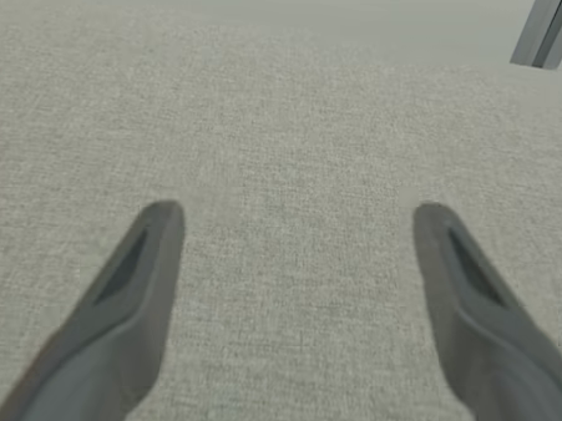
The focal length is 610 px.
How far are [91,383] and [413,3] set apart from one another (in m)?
0.677

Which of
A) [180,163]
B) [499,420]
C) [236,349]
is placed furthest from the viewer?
[180,163]

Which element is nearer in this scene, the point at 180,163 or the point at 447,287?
the point at 447,287

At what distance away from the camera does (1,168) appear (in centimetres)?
23.8

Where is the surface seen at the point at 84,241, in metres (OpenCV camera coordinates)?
(-0.067, 0.010, 0.215)

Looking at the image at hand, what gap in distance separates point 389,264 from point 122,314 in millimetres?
155

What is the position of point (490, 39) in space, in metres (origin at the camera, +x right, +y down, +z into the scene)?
(0.245, -0.200, 0.695)

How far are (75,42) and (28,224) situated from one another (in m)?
0.149

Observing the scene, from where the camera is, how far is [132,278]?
88 mm

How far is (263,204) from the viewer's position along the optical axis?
0.239 metres

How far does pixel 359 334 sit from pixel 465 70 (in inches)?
8.83

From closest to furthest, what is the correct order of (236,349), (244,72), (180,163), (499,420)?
(499,420) → (236,349) → (180,163) → (244,72)

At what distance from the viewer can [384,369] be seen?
190 mm

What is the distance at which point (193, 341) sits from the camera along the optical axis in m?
0.190

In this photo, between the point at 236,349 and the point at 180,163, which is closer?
the point at 236,349

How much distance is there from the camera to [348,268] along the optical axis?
22.0 centimetres

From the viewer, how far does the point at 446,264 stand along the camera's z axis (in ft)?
0.288

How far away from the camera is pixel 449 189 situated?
26.1 centimetres

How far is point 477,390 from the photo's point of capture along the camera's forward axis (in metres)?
0.077

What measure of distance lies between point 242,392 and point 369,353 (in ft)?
0.139

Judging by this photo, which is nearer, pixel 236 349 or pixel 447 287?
pixel 447 287

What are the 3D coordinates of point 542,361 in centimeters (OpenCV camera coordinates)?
(3.1, 1.8, 7.1)

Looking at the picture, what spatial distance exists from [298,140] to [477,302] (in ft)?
0.663
